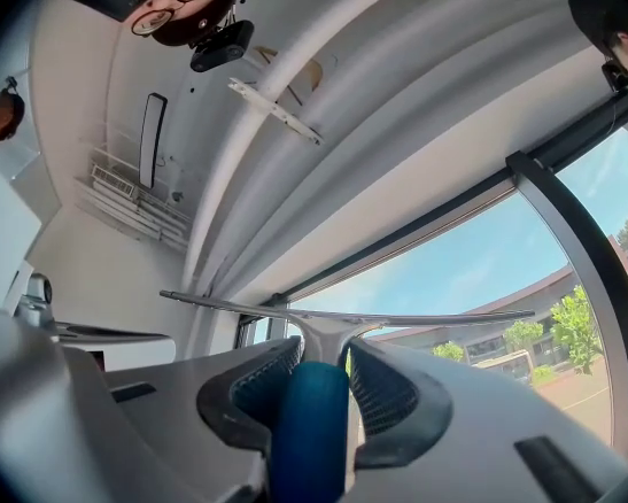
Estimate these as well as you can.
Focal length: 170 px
Query: Please compute the straight-line distance between the surface at (243, 319) and the surface at (369, 350). In m, please. Answer in JSON.
Result: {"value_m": 2.061}
Query: Please compute the straight-line distance between the surface at (415, 355) and the surface at (474, 233). In m, please. Answer in JSON.
Result: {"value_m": 0.775}
Query: Please compute the straight-line distance between the surface at (350, 253) and the surface at (226, 342). In m, please. Answer in JSON.
Result: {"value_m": 1.709}
Query: Tell me the distance from the viewpoint to the surface at (415, 355). In m, please. Answer in JSON.
Result: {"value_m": 0.071}
Query: Depth estimate for the surface at (350, 253), please. In m, please. Answer in JSON.
Result: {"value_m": 0.894}
Query: Looking at this photo, is the surface at (226, 342) farther from the camera than the surface at (369, 350)? Answer in JSON.
Result: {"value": true}
